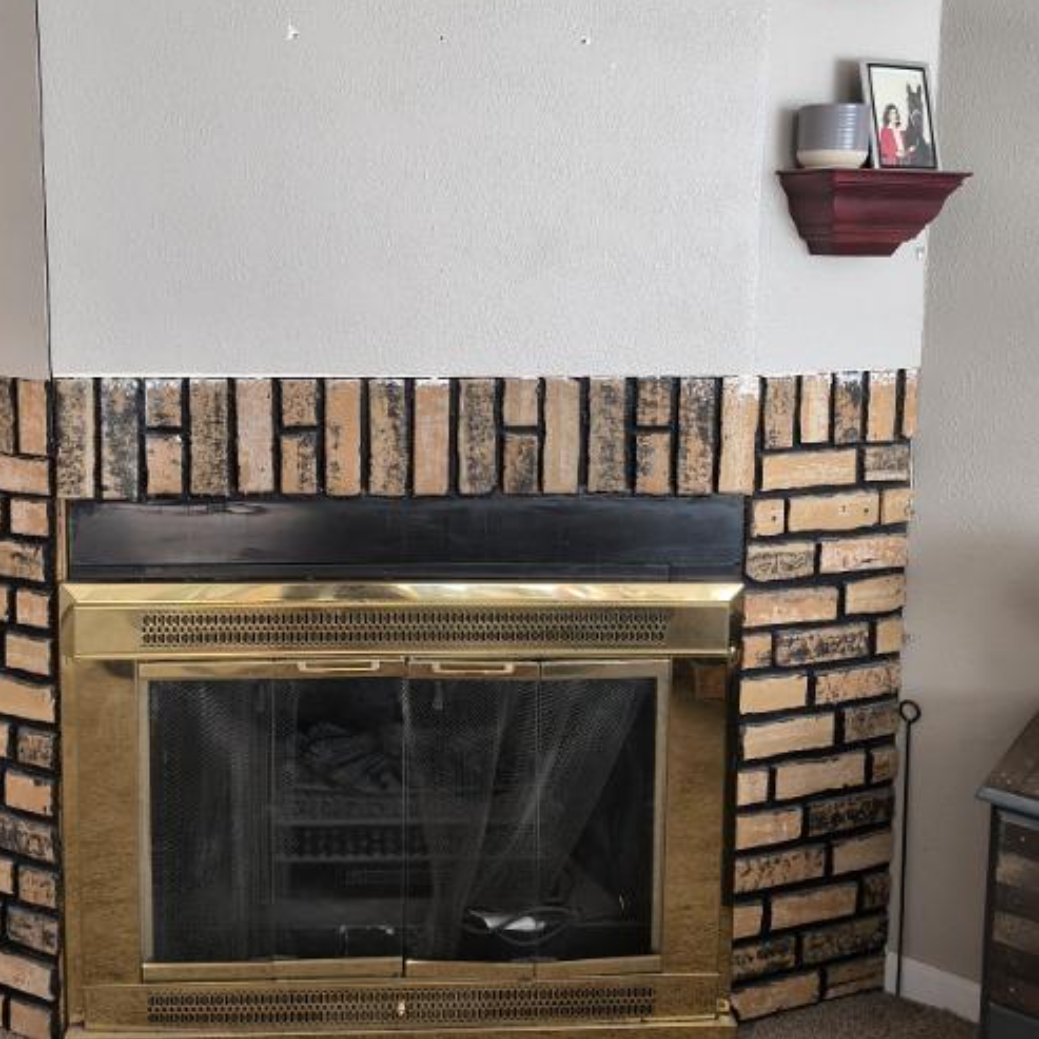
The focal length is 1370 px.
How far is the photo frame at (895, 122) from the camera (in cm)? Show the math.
Edge pixels: (894, 62), (906, 170)
True size ~ 17.8 cm
Apparent size = sqrt((906 - 894)**2 + (170 - 62)**2) = 109 px
Distance = focal length * true size / apparent size = 1370 * 17.8 / 109 = 223.7 cm
